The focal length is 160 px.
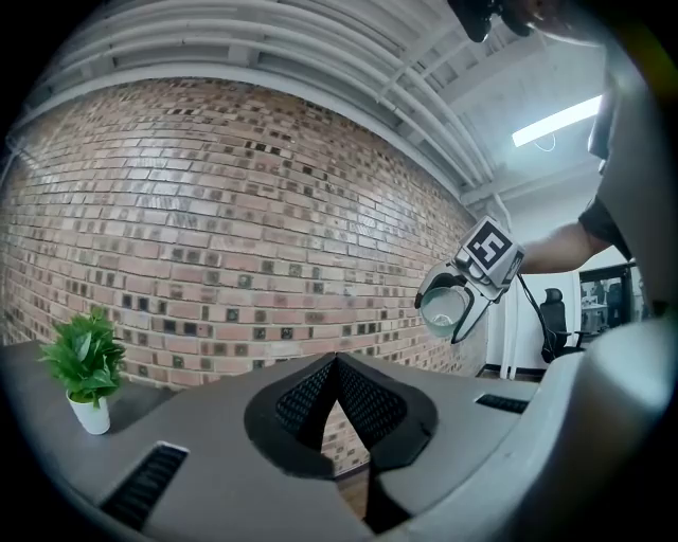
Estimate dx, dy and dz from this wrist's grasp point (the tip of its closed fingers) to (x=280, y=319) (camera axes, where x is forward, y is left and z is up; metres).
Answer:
(0.436, 0.215, -0.122)

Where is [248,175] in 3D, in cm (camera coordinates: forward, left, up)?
(54.4, 36.2, 38.9)

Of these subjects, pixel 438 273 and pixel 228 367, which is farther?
pixel 228 367

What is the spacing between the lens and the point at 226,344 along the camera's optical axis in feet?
1.459

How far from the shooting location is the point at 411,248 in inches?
38.28

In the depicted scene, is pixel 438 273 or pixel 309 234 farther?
pixel 309 234

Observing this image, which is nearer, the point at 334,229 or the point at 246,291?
the point at 246,291

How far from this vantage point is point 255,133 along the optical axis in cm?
57.0

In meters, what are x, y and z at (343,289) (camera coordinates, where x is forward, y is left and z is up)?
(0.690, -0.026, -0.082)

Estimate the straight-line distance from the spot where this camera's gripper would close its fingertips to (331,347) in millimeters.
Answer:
581

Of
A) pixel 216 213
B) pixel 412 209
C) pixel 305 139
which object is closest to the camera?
pixel 216 213

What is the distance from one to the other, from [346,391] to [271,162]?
0.810 metres

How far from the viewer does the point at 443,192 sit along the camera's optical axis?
143.6cm

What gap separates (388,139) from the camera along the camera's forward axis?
1.064 metres

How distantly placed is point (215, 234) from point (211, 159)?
1.118ft

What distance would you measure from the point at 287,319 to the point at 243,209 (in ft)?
1.458

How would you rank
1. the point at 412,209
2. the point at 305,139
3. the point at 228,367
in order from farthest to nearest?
1. the point at 412,209
2. the point at 305,139
3. the point at 228,367

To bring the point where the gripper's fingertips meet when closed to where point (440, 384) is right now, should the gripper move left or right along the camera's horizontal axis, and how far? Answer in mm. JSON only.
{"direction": "right", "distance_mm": 36}

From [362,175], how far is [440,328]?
2.969 ft

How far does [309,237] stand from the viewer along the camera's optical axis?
0.644 metres

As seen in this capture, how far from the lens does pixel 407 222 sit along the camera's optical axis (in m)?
0.988

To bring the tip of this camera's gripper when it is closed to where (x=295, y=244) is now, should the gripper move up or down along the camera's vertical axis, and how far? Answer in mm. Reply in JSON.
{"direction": "up", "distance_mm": 158}

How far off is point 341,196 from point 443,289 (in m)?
0.662

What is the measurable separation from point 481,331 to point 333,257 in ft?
7.541

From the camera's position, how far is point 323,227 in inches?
26.78

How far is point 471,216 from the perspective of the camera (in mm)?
1905

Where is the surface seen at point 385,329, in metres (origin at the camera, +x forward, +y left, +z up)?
(0.776, -0.244, -0.305)
